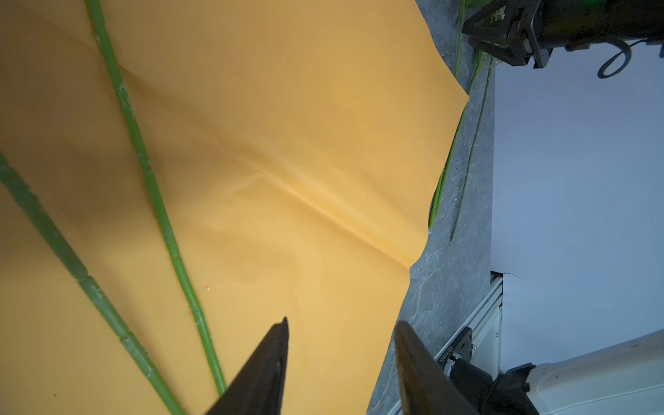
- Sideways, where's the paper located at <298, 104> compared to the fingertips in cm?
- From here, 3 centimeters left.
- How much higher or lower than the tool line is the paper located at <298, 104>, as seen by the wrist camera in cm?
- Offset is 7 centimeters up.
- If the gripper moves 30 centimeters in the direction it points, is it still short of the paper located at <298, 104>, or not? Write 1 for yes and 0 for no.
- 0
